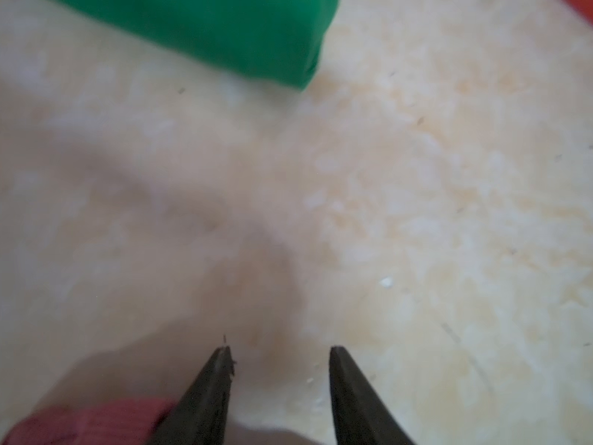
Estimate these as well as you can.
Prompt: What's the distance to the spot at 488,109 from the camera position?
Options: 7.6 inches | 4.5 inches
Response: 7.6 inches

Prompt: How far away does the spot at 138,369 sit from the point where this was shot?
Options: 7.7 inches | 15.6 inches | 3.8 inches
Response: 3.8 inches

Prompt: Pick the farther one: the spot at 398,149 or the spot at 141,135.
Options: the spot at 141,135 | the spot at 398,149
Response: the spot at 398,149

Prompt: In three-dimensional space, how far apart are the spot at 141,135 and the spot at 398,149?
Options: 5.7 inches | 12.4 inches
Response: 5.7 inches

